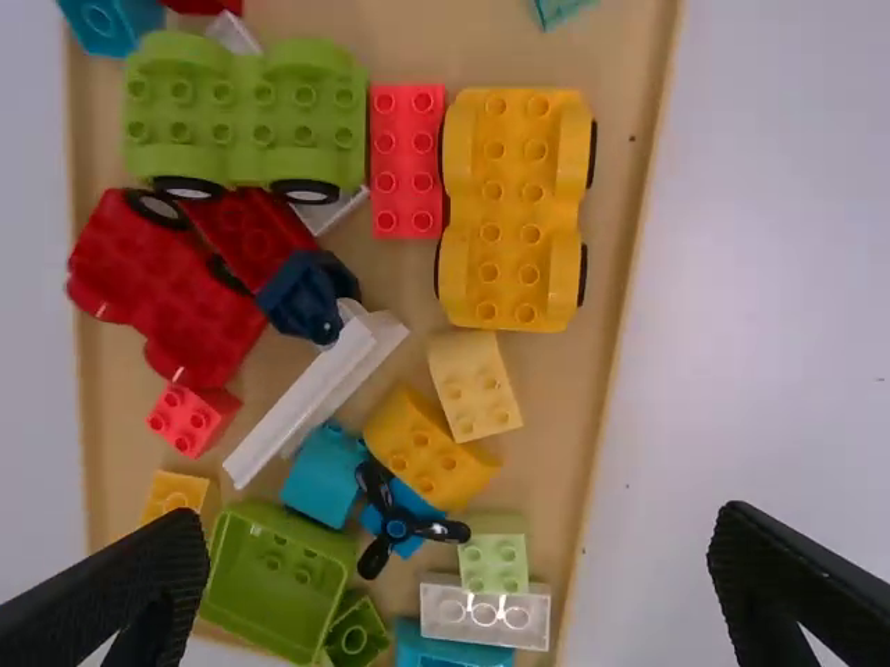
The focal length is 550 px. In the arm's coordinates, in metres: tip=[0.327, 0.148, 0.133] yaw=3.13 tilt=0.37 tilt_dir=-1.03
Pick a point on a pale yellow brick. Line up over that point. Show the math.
Pale yellow brick: at (473, 386)
Where the gripper would land: (528, 362)
Error right in the picture ~ -0.022 m
Error up in the picture ~ -0.007 m
Picture right, in the arm's axes = (cos(yaw), sin(yaw)) = (cos(3.13), sin(3.13)) = (-1.000, 0.012)
Picture up, in the arm's axes = (-sin(yaw), cos(yaw)) = (-0.012, -1.000)
Move = error right * picture right + error up * picture up = -0.022 * (-1.000, 0.012) + (-0.007) * (-0.012, -1.000) = (0.022, 0.007) m
New position = tip + move = (0.327, 0.148) + (0.022, 0.007) = (0.349, 0.155) m
Length of the move = sqrt(0.022**2 + 0.007**2) = 0.023 m
Lined up before moving (within 0.02 m)? 0.023 >= 0.02, so no
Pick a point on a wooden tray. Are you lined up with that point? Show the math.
Wooden tray: at (570, 403)
Where the gripper would land: (528, 362)
Error right in the picture ~ 0.019 m
Error up in the picture ~ -0.020 m
Picture right, in the arm's axes = (cos(yaw), sin(yaw)) = (cos(3.13), sin(3.13)) = (-1.000, 0.012)
Picture up, in the arm's axes = (-sin(yaw), cos(yaw)) = (-0.012, -1.000)
Move = error right * picture right + error up * picture up = 0.019 * (-1.000, 0.012) + (-0.020) * (-0.012, -1.000) = (-0.019, 0.020) m
New position = tip + move = (0.327, 0.148) + (-0.019, 0.020) = (0.308, 0.168) m
Length of the move = sqrt((-0.019)**2 + 0.020**2) = 0.028 m
Lined up (within 0.02 m)? 0.028 >= 0.02, so no
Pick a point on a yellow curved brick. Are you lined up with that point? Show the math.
Yellow curved brick: at (426, 452)
Where the gripper would land: (528, 362)
Error right in the picture ~ -0.045 m
Error up in the picture ~ -0.039 m
Picture right, in the arm's axes = (cos(yaw), sin(yaw)) = (cos(3.13), sin(3.13)) = (-1.000, 0.012)
Picture up, in the arm's axes = (-sin(yaw), cos(yaw)) = (-0.012, -1.000)
Move = error right * picture right + error up * picture up = -0.045 * (-1.000, 0.012) + (-0.039) * (-0.012, -1.000) = (0.045, 0.038) m
New position = tip + move = (0.327, 0.148) + (0.045, 0.038) = (0.372, 0.186) m
Length of the move = sqrt(0.045**2 + 0.038**2) = 0.059 m
Lined up (within 0.02 m)? 0.059 >= 0.02, so no
